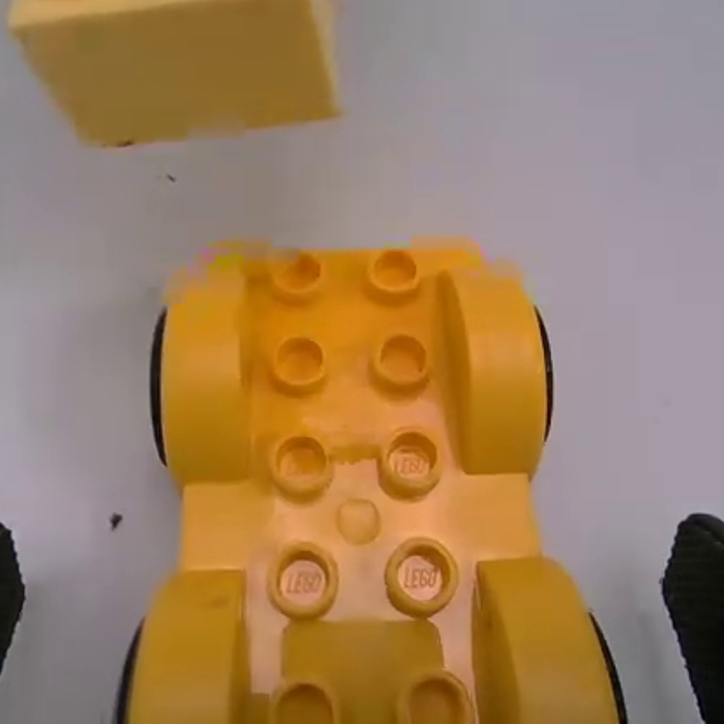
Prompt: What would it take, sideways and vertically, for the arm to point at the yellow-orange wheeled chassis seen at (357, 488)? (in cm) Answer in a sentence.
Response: Along its own axes, the gripper should go toward the yellow-orange wheeled chassis seen at (357, 488) by 0.2 cm to the right and 0.7 cm up.

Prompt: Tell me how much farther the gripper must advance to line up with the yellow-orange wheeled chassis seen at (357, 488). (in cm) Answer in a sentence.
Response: Along the gripper's pointing direction, the yellow-orange wheeled chassis seen at (357, 488) lies ahead of the fingertips by 0.7 cm.

